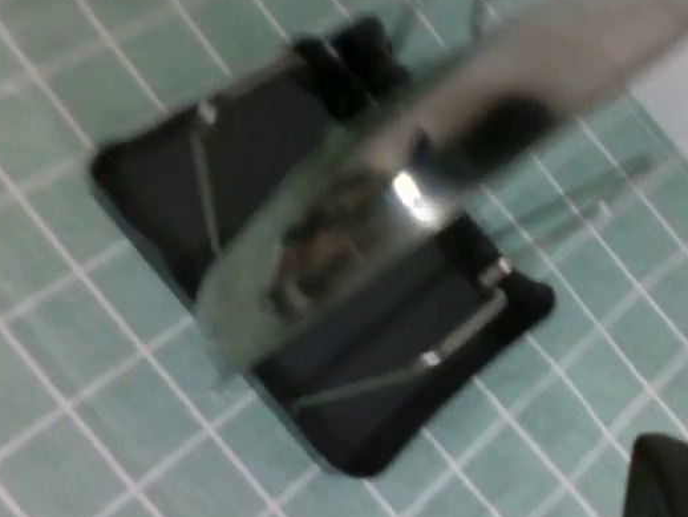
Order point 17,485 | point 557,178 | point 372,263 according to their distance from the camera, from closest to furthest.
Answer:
1. point 372,263
2. point 17,485
3. point 557,178

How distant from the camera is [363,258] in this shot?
194 mm

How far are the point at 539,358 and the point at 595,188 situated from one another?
114mm

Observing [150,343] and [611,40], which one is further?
[150,343]

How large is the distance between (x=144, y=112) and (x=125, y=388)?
0.137m

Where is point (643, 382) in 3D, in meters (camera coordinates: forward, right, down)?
(0.450, 0.169, 0.070)

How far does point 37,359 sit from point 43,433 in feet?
0.105

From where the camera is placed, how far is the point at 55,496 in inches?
13.36

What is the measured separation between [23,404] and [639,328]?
32.6 centimetres

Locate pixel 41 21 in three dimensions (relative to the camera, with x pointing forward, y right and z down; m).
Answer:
(0.402, -0.146, -0.115)

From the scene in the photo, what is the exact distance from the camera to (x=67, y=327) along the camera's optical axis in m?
0.361

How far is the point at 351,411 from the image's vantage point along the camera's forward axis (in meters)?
0.392

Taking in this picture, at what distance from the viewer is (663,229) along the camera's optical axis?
0.484 meters

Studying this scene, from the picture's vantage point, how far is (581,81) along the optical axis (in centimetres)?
19.5

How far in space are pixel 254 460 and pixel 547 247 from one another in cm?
20.5

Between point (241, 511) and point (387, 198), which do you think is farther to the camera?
point (241, 511)

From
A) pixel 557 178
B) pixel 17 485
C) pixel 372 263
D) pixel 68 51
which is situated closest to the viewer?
pixel 372 263

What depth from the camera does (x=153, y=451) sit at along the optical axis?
356 mm

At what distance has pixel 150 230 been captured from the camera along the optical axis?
0.380 metres

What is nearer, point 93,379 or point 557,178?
point 93,379

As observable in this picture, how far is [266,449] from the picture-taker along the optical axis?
0.372 metres

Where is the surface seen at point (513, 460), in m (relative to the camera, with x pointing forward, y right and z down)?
(0.411, 0.087, 0.104)

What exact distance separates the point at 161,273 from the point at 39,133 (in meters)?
0.088
